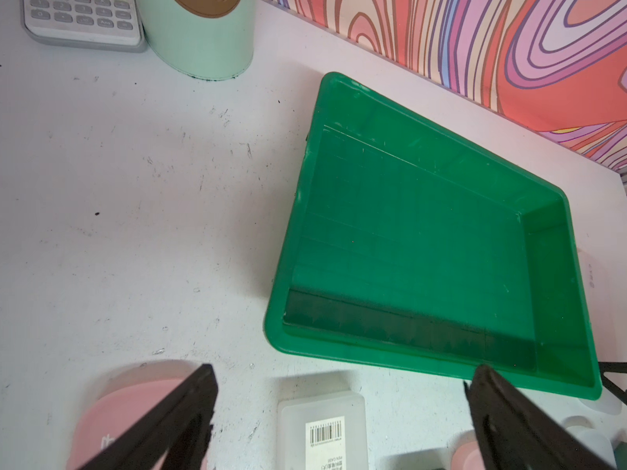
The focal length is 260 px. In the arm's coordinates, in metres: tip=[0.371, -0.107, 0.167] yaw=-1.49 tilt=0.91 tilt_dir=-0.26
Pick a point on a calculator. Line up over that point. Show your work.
Calculator: at (75, 23)
Going straight down, the gripper lands at: (272, 356)
Error right in the image ≈ -0.193 m
Error up in the image ≈ 0.253 m
Image right, in the arm's axes = (cos(yaw), sin(yaw)) = (cos(-1.49), sin(-1.49)) = (0.081, -0.997)
Image up, in the arm's axes = (-sin(yaw), cos(yaw)) = (0.997, 0.081)
Move = error right × image right + error up × image up = -0.193 × (0.081, -0.997) + 0.253 × (0.997, 0.081) = (0.237, 0.213) m
Goal = tip + move = (0.371, -0.107) + (0.237, 0.213) = (0.608, 0.106) m
Distance to move = √(0.237² + 0.213²) = 0.319 m
Already lined up (within 0.02 m)? 0.319 ≥ 0.02, so no
